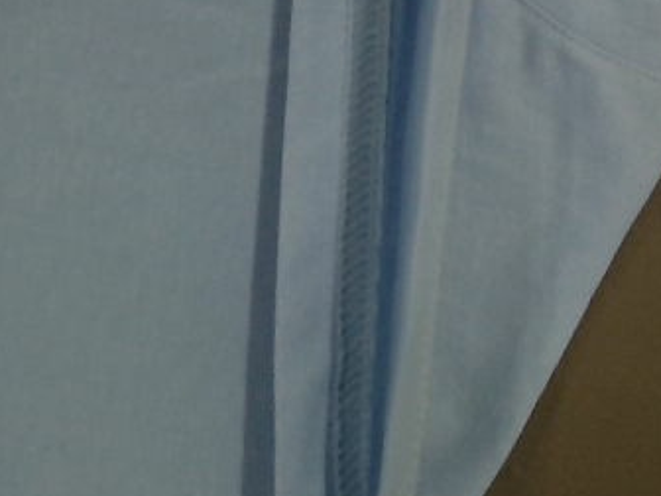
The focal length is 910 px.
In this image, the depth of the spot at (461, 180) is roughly 20.7 centimeters.
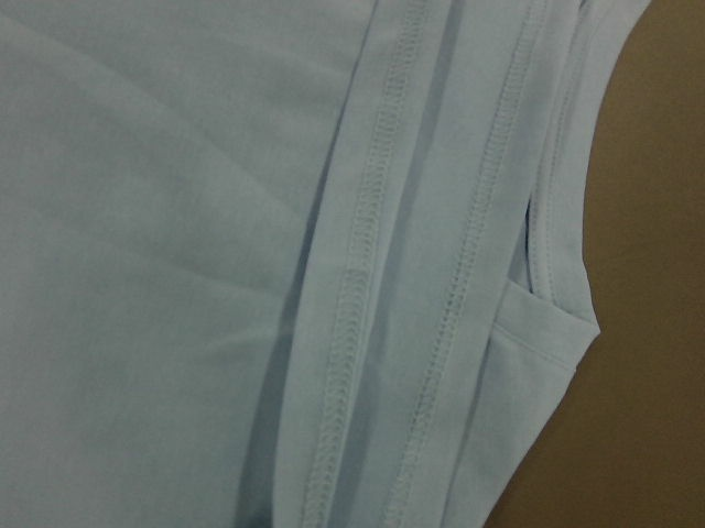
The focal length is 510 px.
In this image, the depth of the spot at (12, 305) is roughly 14.5 centimeters.
